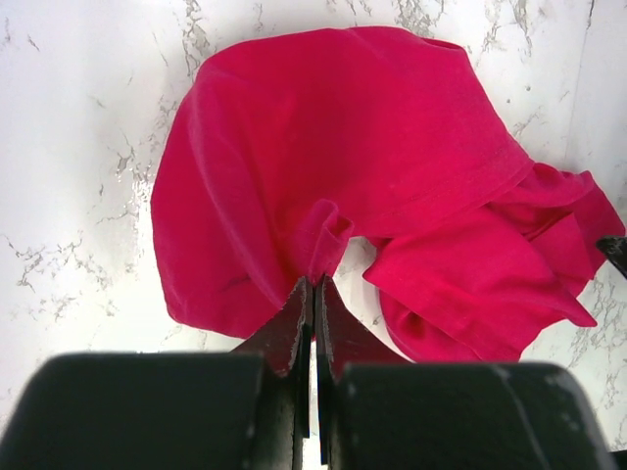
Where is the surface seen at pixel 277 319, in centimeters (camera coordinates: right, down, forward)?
(-1.1, 2.1, 9.8)

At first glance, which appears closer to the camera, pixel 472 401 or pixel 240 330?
pixel 472 401

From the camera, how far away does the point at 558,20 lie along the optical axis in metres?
0.32

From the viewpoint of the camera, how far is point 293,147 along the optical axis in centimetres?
24.3

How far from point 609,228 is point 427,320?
207 mm

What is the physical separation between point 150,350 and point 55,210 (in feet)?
0.37

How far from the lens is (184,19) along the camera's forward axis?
9.70 inches

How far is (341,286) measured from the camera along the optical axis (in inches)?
12.05

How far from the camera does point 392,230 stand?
253 mm

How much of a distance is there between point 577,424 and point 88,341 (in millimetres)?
298

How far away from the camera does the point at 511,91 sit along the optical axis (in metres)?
0.32

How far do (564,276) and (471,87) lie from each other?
0.636 feet

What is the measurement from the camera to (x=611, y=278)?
387 mm

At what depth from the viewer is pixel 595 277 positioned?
381 millimetres

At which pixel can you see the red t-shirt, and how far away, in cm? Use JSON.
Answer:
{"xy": [343, 146], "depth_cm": 24.3}

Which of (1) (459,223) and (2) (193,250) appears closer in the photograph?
(2) (193,250)

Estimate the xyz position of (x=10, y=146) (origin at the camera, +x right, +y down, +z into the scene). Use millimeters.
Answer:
(-188, -55, 231)
